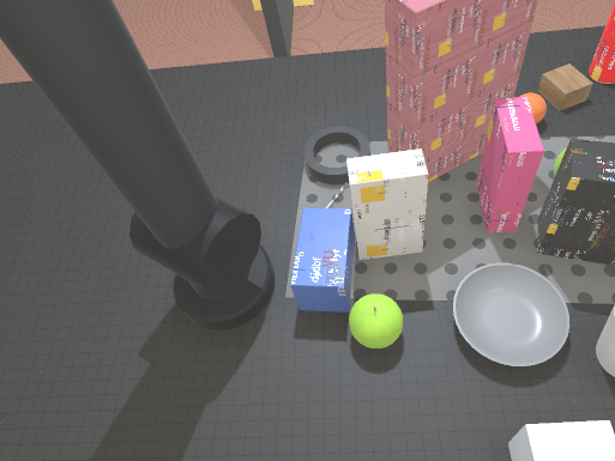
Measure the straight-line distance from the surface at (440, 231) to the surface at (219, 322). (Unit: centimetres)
32 cm
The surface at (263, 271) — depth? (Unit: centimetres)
64 cm
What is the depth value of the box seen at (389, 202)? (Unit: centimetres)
56 cm
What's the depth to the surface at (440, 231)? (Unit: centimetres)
67 cm
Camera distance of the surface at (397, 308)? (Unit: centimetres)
57 cm
